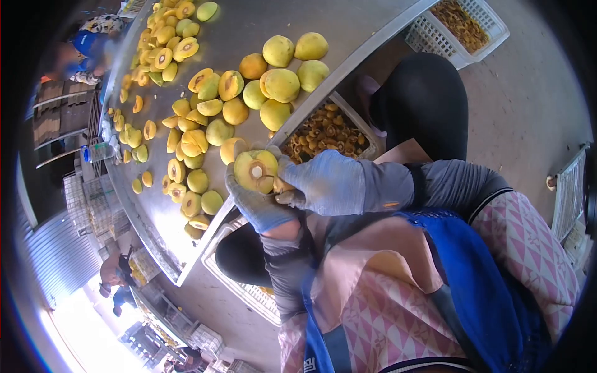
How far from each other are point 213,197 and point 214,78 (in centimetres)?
28.2

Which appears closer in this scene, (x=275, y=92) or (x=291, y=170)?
(x=291, y=170)

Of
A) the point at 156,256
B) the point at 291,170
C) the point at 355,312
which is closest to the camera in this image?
the point at 355,312

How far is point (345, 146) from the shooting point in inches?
26.71

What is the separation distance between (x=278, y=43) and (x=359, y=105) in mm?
434

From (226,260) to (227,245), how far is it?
40mm

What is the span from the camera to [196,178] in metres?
0.434

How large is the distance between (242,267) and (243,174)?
25.7 centimetres

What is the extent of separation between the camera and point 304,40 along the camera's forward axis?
26.4 centimetres

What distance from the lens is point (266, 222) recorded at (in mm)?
262

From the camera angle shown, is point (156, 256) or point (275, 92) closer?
point (275, 92)

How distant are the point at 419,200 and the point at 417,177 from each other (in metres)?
0.030

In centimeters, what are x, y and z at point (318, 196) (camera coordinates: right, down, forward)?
(1.4, 0.6, 23.6)

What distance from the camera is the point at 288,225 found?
276 millimetres

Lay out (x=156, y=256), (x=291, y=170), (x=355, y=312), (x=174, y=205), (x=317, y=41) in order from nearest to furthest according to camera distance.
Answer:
(x=355, y=312)
(x=291, y=170)
(x=317, y=41)
(x=174, y=205)
(x=156, y=256)

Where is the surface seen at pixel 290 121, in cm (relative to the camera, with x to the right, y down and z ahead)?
(-2.8, -11.5, 29.9)

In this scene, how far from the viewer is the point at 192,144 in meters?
0.361

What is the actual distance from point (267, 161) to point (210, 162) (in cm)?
25.7

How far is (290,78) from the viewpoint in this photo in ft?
0.915

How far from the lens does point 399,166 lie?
0.245 metres

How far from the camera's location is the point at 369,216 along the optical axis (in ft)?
1.129

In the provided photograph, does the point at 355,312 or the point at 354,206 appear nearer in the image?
the point at 355,312

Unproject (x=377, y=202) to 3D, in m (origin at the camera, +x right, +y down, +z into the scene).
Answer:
(0.092, 0.015, 0.240)
